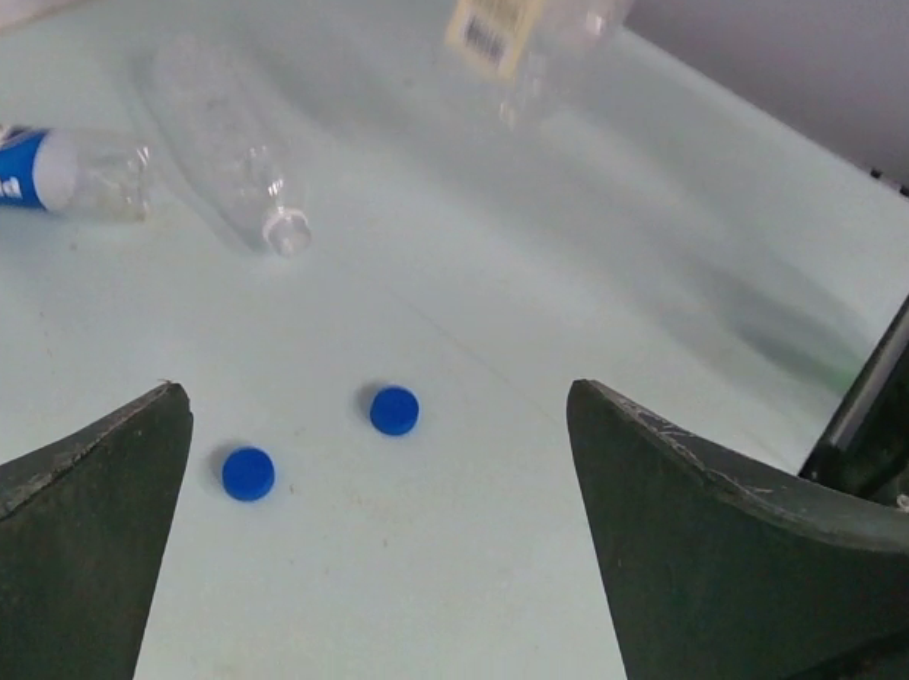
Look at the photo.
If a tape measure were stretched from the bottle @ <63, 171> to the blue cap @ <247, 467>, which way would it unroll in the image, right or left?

right

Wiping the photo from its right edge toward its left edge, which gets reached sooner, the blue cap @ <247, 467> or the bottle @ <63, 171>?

the blue cap

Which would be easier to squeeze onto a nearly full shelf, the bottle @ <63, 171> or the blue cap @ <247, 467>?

the blue cap

